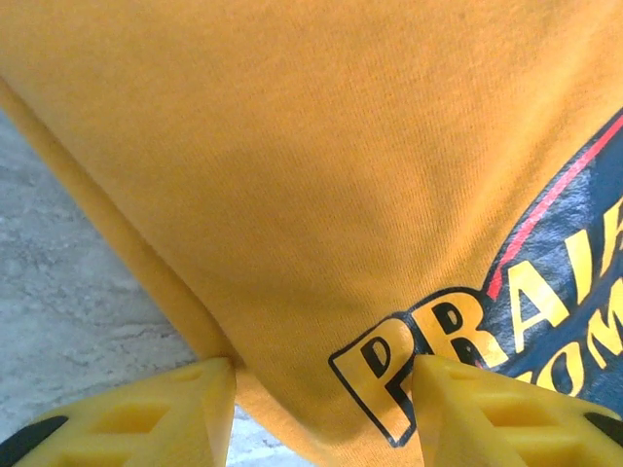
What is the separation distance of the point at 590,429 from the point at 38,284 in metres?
0.099

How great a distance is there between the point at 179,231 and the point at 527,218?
8.1cm

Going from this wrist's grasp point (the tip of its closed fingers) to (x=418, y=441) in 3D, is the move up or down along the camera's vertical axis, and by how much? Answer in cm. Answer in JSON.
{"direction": "down", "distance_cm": 2.2}

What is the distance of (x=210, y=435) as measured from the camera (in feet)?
0.248

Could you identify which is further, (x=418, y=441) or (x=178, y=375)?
(x=418, y=441)

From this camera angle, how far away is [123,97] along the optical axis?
6.6 centimetres

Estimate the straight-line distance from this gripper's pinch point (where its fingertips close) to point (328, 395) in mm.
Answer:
5

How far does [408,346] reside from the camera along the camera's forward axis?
9.4cm

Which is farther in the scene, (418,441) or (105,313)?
(418,441)

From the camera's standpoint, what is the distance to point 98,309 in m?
0.079

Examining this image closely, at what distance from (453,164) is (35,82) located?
0.258ft

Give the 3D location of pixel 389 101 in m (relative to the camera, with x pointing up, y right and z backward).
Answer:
(0.026, 0.015, -0.076)

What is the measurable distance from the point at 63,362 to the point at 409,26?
0.320 feet

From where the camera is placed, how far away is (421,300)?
93mm

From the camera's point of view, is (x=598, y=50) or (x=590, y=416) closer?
(x=590, y=416)

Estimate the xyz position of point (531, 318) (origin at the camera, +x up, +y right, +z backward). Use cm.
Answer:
(-2.3, 5.8, -10.2)

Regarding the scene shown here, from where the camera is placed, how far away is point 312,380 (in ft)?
0.301

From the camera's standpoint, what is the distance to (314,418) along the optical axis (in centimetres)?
9.6

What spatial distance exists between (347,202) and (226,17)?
4.1cm

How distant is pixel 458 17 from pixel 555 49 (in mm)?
24

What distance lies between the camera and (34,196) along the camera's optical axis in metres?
0.068

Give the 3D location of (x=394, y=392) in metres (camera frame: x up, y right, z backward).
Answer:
(-0.041, 0.020, -0.097)

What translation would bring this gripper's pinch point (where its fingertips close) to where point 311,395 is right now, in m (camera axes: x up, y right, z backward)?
(-0.005, -0.002, -0.001)

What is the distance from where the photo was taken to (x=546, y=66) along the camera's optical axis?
81 mm

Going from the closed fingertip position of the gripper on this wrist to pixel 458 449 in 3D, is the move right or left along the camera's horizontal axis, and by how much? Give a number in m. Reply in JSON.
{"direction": "right", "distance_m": 0.023}
